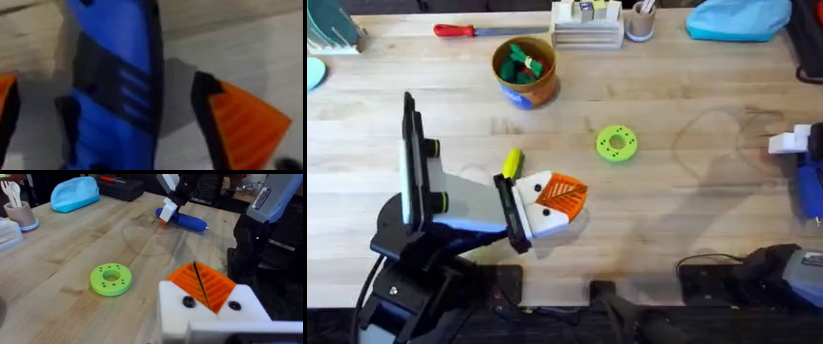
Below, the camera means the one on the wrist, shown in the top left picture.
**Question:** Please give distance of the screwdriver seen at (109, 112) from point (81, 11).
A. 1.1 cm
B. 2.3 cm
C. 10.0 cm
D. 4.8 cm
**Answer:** D.

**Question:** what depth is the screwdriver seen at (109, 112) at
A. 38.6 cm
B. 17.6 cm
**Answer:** B.

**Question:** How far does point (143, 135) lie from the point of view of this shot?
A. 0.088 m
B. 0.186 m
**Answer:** B.

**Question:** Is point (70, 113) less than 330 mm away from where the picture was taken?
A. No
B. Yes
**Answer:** B.

